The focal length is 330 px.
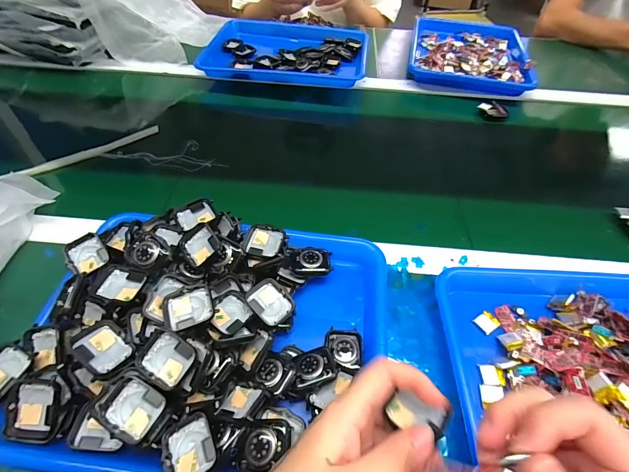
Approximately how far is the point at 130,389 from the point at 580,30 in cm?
114.2

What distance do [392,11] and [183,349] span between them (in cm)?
100.4

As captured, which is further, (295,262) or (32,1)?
(32,1)

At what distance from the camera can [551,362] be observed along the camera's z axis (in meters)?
0.301

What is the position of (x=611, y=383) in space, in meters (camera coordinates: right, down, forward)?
(0.252, 0.125, 0.279)

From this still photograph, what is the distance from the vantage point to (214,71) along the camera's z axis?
0.631m

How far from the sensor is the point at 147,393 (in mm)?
262

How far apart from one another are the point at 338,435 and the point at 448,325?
18.2 cm

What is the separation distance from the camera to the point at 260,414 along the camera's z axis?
0.926ft

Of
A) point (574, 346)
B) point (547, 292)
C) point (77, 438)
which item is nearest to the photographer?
point (77, 438)

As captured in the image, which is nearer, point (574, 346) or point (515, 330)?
point (574, 346)

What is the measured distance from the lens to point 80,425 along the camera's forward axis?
0.265 m

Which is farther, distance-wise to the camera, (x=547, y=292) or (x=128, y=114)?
(x=128, y=114)

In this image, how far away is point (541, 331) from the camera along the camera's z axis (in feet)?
1.112

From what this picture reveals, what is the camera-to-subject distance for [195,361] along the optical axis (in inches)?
10.61

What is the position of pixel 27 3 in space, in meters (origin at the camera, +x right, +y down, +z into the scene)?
(-0.508, -0.412, 0.584)

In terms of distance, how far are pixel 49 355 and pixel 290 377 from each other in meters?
0.216

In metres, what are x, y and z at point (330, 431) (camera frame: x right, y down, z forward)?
(0.009, 0.114, 0.192)

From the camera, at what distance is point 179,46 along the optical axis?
0.715 m

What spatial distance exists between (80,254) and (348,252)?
28.8 cm

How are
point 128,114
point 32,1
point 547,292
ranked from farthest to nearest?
1. point 128,114
2. point 32,1
3. point 547,292

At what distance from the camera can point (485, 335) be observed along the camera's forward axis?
342mm

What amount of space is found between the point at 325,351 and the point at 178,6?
34.10 inches
